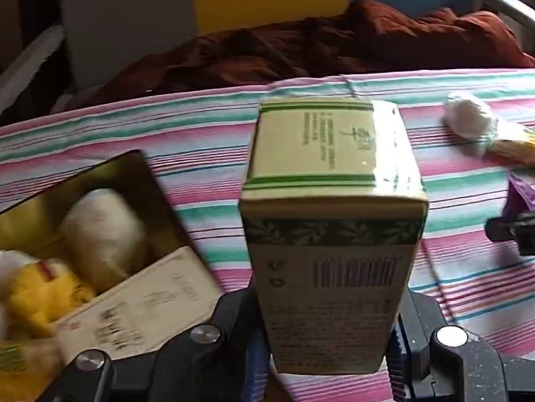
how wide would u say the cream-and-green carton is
About 3.1cm across.

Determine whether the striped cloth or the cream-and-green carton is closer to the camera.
Looks like the cream-and-green carton.

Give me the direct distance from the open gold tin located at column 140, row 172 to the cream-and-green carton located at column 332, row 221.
27.0cm or so.

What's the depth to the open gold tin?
28.7cm, roughly.

